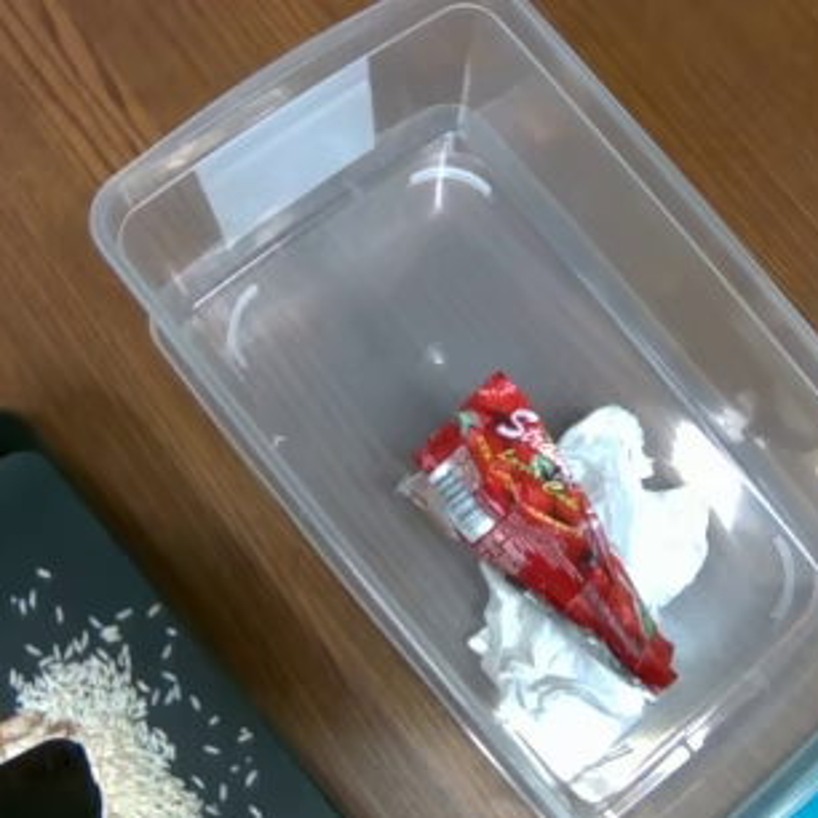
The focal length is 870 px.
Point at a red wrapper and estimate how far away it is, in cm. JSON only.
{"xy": [498, 490], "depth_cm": 33.7}
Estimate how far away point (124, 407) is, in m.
0.387
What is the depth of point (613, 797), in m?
0.391
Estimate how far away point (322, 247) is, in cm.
40.7
